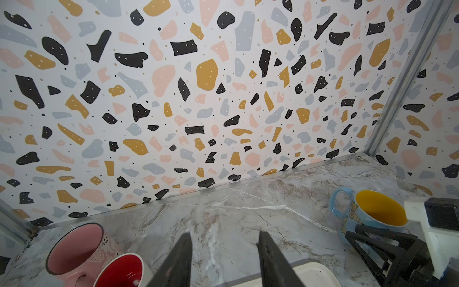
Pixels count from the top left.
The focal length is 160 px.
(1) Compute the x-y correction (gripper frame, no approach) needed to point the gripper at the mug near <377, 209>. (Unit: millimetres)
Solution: right by 330 mm / down by 180 mm
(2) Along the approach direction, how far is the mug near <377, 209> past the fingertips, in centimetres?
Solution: 19.6 cm
